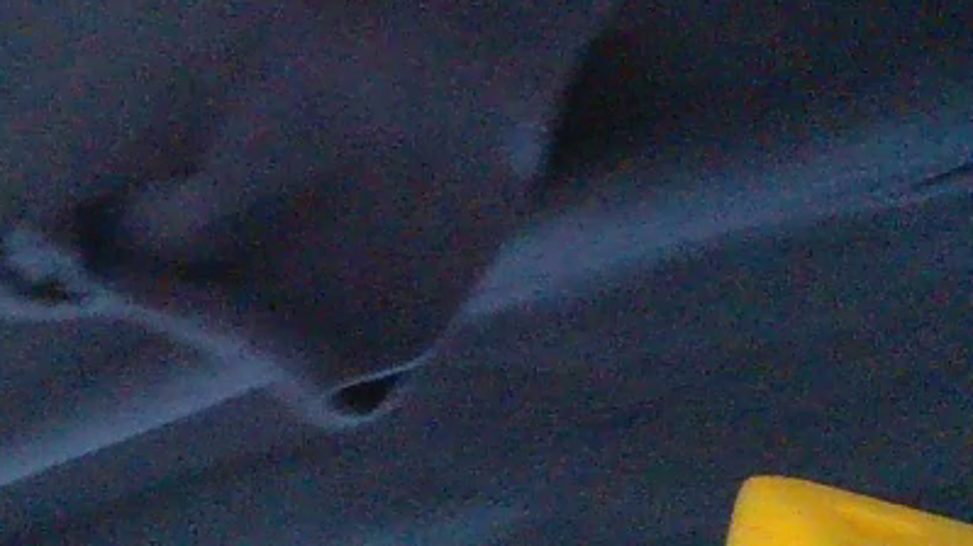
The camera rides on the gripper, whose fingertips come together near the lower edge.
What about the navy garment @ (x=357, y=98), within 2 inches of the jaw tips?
nope

